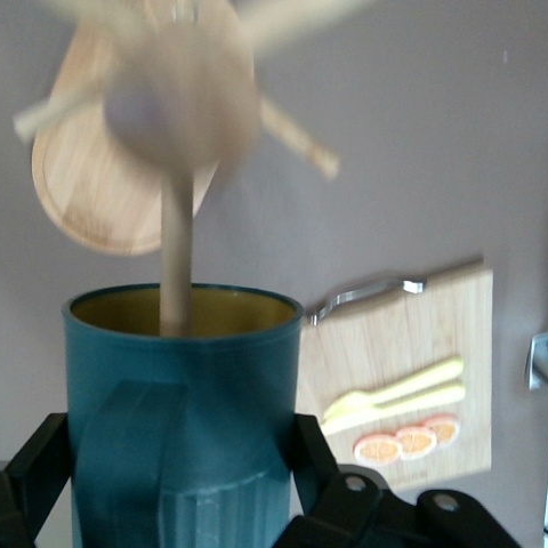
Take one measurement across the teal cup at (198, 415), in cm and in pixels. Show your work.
Physical span ~ 6.6 cm
Edges: (69, 415), (292, 415)
Span in pixels = 292 - 69 = 223 px
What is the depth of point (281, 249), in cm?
41.0
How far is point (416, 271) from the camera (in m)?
0.431
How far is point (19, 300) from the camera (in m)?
0.423
